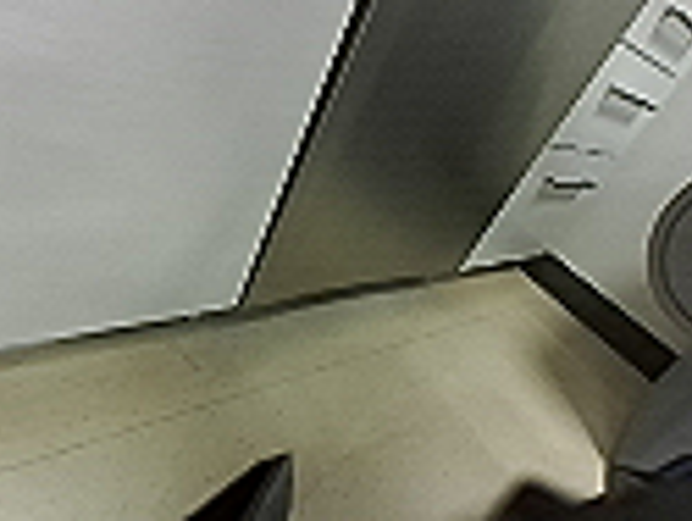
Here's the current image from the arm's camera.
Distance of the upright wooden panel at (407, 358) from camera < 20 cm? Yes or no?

upright wooden panel not found

